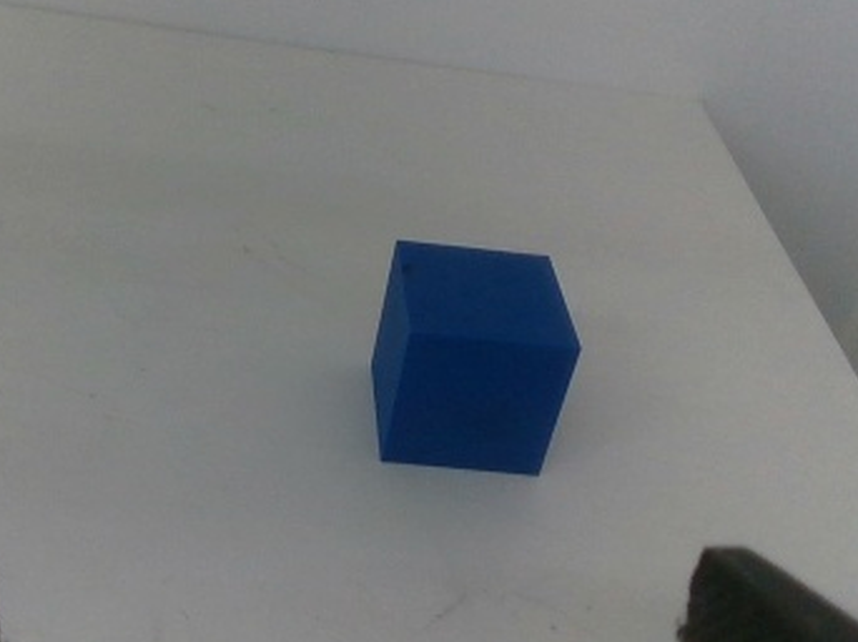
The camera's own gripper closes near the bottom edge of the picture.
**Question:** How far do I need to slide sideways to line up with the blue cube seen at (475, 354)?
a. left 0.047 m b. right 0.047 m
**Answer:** b

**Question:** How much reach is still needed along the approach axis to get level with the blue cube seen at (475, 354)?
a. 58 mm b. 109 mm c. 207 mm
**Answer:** c

